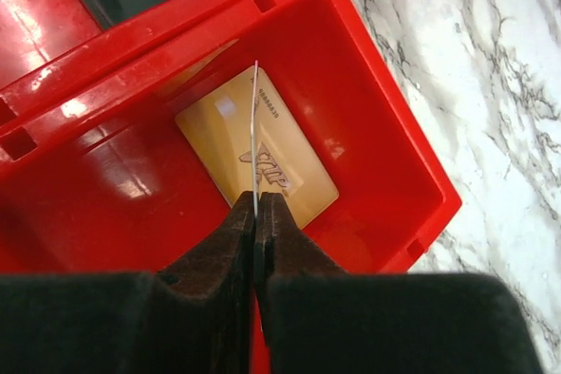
With respect to the gripper tips, the lateral displacement of the gold card located at (x=214, y=121) is 2.6 cm left.
Moving straight along its axis, the tool tip reaches the level of the gold card located at (x=214, y=121) after 6.2 cm.
